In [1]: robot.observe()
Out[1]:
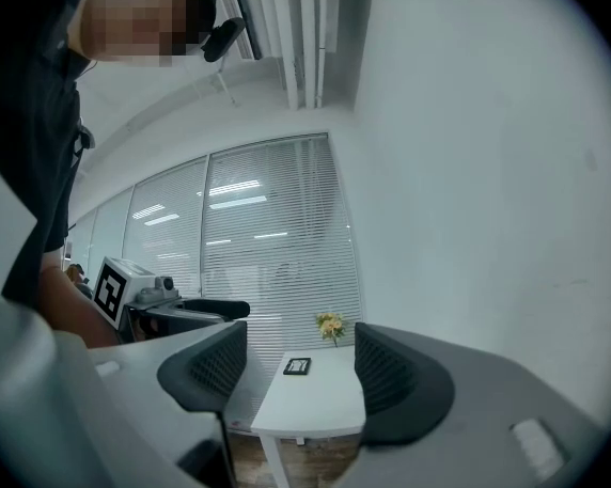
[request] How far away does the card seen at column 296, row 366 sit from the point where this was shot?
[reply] Approximately 70.6 centimeters.
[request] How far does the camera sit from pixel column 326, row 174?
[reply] Approximately 118.0 centimeters.
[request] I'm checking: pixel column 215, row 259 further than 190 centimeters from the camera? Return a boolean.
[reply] False
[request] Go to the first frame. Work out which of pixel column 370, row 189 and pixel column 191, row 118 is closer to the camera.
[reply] Pixel column 370, row 189.
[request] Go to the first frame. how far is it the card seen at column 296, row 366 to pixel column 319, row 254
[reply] Approximately 67.3 centimeters.
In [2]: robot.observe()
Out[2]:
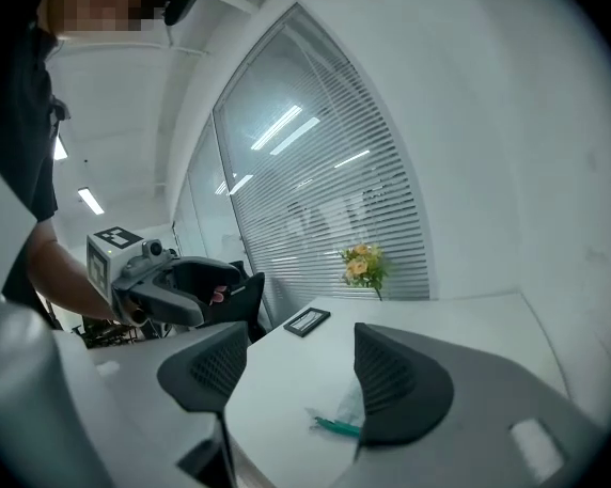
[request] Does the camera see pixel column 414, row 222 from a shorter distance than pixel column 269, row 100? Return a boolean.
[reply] True
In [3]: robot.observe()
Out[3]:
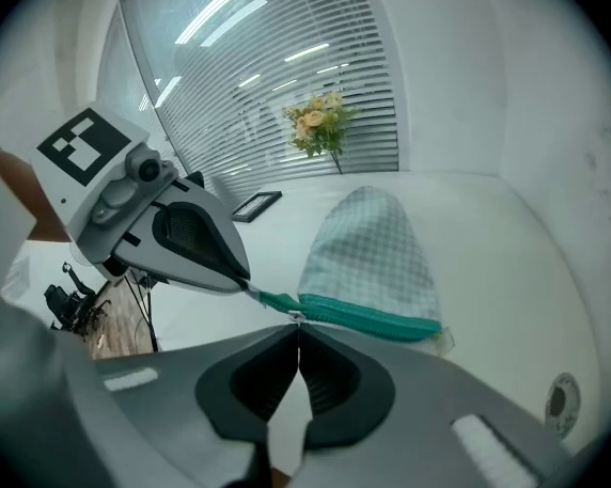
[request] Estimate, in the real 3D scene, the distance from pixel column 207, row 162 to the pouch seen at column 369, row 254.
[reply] Approximately 94.5 centimeters.
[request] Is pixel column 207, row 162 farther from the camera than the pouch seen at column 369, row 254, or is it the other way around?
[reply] Pixel column 207, row 162.
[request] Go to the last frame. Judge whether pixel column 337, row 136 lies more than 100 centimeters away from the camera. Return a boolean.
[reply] False
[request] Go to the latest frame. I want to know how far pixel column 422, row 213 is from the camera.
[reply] Approximately 26.6 centimeters.
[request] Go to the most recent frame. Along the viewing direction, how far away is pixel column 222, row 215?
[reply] Approximately 13.8 centimeters.
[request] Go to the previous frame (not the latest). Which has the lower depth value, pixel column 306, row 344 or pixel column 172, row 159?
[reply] Pixel column 306, row 344.
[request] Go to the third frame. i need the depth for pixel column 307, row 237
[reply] Approximately 30.1 centimeters.
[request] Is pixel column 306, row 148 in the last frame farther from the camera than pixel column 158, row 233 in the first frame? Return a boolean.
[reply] False
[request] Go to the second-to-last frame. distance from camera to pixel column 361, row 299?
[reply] Approximately 66.4 centimeters.
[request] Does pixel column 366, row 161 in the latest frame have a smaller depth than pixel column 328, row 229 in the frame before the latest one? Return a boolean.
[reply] True
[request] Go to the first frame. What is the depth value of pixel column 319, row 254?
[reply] Approximately 106.1 centimeters.
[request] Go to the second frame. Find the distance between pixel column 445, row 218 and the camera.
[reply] Approximately 40.9 centimeters.
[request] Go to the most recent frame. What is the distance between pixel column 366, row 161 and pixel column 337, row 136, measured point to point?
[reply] Approximately 14.3 centimeters.
